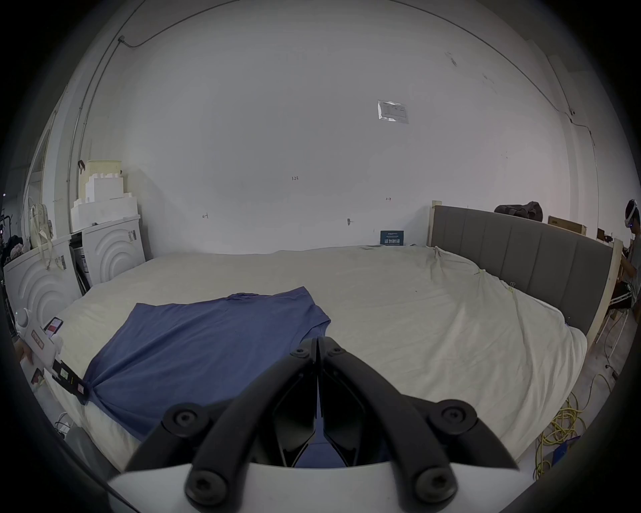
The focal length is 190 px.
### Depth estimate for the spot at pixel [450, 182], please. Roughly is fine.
About 1137 mm

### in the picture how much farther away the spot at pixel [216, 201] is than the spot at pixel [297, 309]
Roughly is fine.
About 601 mm

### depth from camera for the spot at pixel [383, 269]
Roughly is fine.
About 800 mm

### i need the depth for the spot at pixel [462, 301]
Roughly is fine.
About 500 mm

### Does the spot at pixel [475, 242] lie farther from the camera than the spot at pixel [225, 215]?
No

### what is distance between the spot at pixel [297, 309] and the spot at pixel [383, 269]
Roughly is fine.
About 454 mm

